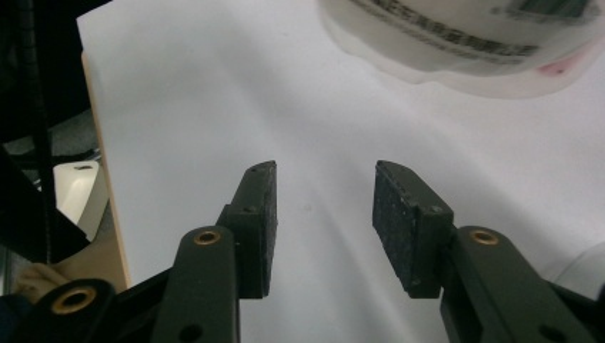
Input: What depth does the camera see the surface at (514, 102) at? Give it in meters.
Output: Approx. 0.174 meters
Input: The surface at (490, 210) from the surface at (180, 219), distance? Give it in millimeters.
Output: Approx. 163 millimeters
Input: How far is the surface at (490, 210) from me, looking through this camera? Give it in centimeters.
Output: Approx. 14.6 centimeters
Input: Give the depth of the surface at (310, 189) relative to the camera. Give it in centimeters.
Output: Approx. 17.1 centimeters
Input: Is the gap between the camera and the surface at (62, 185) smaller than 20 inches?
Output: No
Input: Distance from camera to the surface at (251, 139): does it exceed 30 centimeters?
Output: No
